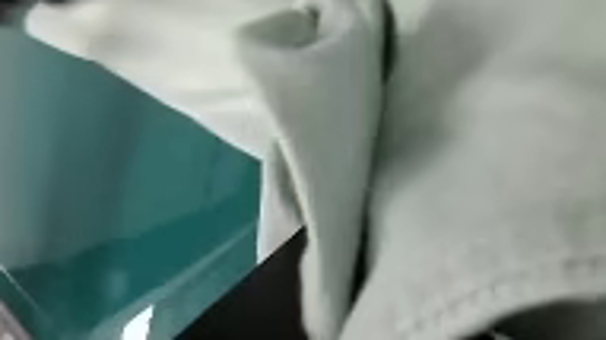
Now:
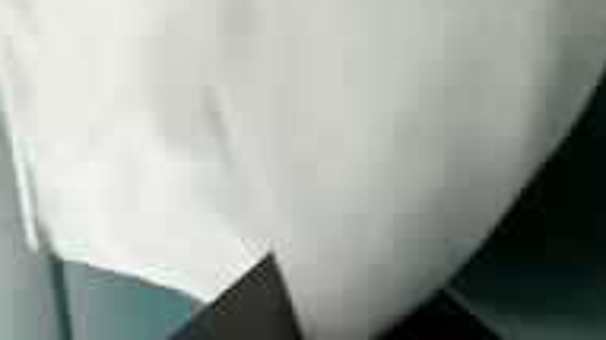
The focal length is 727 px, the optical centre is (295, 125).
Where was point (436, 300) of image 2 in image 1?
on the gripper
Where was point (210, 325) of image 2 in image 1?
on the gripper
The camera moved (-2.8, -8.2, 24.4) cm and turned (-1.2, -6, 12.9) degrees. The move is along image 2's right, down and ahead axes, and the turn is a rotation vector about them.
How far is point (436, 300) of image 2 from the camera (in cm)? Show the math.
Match in image 1: it moves with the camera, so can't triangulate
Depth by eye ≈ 12.2 cm
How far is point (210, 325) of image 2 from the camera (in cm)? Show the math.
Match in image 1: it moves with the camera, so can't triangulate
Depth by eye ≈ 11.4 cm
